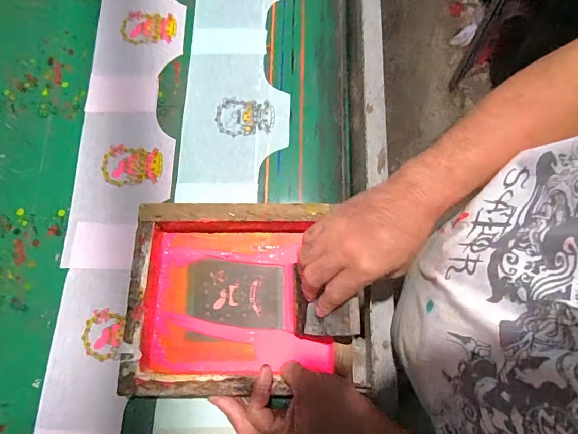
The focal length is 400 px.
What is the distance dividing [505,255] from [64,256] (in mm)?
514

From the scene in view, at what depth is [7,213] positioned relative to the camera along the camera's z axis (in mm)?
551

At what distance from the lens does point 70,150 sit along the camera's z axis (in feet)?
1.877

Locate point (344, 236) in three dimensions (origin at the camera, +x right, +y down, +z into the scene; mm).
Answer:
(56, 19, 405)

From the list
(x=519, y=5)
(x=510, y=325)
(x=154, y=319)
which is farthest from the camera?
(x=519, y=5)

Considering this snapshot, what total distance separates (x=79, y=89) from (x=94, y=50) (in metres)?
0.064

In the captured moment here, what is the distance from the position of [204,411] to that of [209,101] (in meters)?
0.415

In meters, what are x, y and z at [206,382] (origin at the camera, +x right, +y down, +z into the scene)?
(-0.092, 0.186, 0.449)

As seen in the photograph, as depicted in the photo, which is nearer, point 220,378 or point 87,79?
point 220,378

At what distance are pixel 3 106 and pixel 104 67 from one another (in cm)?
15.4

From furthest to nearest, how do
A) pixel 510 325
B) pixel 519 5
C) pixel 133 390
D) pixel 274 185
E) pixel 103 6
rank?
pixel 519 5 > pixel 103 6 > pixel 274 185 > pixel 133 390 > pixel 510 325

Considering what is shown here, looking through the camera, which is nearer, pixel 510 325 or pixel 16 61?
pixel 510 325

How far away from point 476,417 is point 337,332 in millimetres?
147

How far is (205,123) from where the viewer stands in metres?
0.583

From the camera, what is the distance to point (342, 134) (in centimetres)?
58.9

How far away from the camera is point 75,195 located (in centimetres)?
55.1

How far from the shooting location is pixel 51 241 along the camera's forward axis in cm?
54.0

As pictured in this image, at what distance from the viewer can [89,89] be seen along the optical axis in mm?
594

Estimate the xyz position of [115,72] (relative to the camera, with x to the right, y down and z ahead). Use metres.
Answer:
(-0.258, -0.214, 0.605)

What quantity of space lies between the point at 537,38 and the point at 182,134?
1.584 meters

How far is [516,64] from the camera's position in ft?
5.339

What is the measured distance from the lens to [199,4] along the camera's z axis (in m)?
0.635

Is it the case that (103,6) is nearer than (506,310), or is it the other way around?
(506,310)
